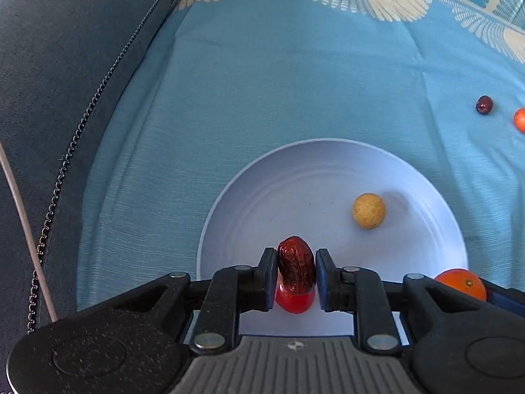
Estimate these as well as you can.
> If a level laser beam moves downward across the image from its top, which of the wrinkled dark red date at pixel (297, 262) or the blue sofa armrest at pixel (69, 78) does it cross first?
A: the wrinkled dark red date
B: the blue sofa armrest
B
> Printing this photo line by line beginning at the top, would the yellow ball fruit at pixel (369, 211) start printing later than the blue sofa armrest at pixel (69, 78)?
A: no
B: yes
B
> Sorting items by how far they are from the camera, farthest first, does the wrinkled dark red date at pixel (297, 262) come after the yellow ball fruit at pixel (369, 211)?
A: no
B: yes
B
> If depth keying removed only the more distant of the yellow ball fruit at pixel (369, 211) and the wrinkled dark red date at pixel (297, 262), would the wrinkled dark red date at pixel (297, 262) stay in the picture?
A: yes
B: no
A
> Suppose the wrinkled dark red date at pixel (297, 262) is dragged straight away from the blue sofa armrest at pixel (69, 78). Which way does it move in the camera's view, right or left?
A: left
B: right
B
